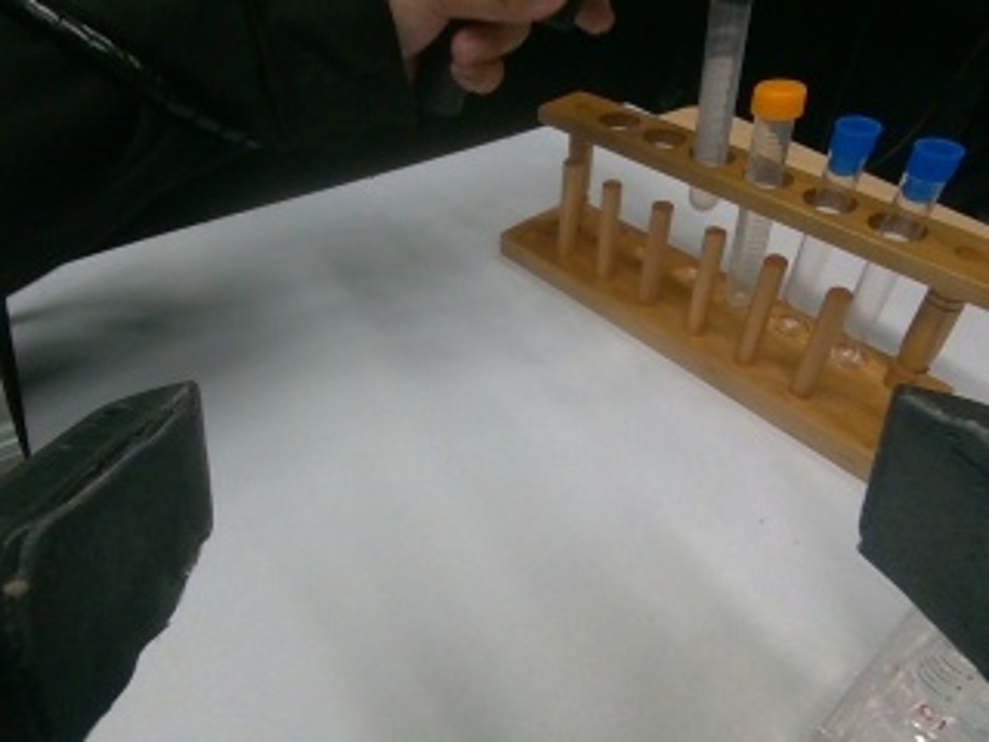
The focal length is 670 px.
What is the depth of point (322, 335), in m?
0.370
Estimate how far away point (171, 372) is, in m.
0.353
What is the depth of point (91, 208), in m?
0.265
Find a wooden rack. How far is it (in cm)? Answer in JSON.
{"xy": [656, 285], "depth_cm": 34.8}
